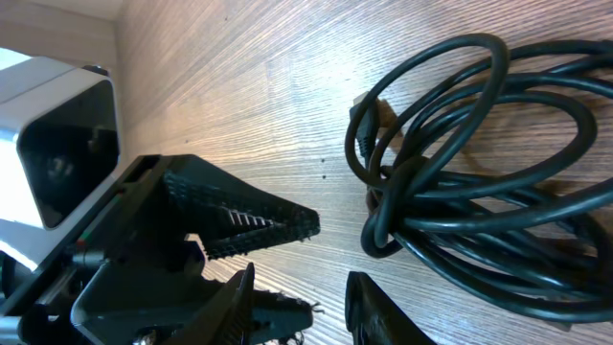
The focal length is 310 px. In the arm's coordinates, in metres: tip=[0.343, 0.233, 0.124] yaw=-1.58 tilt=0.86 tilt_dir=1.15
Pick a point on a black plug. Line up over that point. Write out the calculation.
Black plug: at (369, 124)
Going straight down, the gripper lands at: (382, 250)
Gap right in the image ≈ -0.058 m
Gap up in the image ≈ 0.053 m
Image right, in the arm's axes = (cos(yaw), sin(yaw)) = (cos(-1.58), sin(-1.58)) = (-0.009, -1.000)
Image up, in the arm's axes = (-sin(yaw), cos(yaw)) = (1.000, -0.009)
Move = gap right * image right + gap up * image up = -0.058 * (-0.009, -1.000) + 0.053 * (1.000, -0.009) = (0.054, 0.058) m
Target = tip + move = (0.343, 0.233) + (0.054, 0.058) = (0.397, 0.291) m
Distance to move = sqrt(0.054^2 + 0.058^2) = 0.079 m
Already lined up (within 0.02 m)? 0.079 >= 0.02, so no
